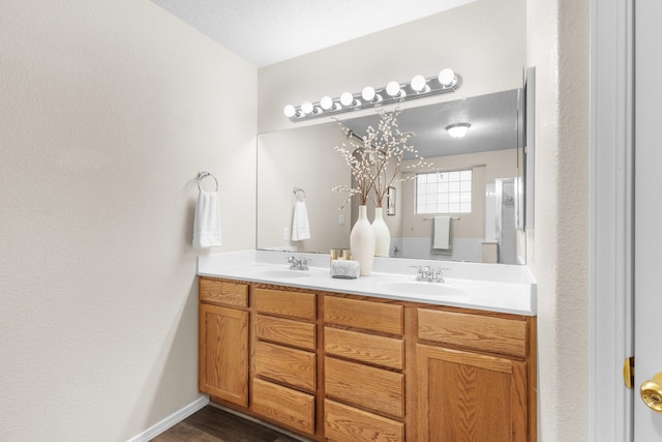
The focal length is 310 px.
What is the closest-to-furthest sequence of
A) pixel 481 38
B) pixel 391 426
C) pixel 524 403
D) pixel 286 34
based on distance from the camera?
pixel 524 403, pixel 391 426, pixel 481 38, pixel 286 34

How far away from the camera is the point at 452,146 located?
6.10 ft

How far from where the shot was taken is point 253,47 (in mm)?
2244

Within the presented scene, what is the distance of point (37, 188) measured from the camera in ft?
4.43

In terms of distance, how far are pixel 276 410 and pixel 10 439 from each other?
3.68ft

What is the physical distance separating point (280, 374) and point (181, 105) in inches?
68.0

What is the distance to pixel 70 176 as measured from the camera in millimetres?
1452

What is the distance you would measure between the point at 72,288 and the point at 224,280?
2.44 feet

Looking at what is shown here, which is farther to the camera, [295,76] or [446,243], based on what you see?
[295,76]

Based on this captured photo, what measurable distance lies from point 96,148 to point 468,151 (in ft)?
6.50

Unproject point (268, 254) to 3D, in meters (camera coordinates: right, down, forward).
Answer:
(-0.50, 0.26, 2.47)

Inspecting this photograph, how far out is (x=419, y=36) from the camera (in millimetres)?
1932

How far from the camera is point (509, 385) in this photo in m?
1.18

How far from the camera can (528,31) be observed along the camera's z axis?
60.6 inches

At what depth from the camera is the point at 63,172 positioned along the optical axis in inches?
56.2

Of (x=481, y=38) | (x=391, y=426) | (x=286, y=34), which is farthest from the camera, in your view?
(x=286, y=34)

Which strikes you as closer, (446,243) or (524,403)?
(524,403)

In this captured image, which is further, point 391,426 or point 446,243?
point 446,243

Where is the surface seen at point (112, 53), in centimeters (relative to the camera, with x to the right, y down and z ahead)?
(-113, -86, 160)

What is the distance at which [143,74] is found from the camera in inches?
68.9

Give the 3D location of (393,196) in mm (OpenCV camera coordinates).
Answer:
(406, -161, 2020)

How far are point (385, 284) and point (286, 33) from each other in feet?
5.72

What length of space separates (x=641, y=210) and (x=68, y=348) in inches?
81.7
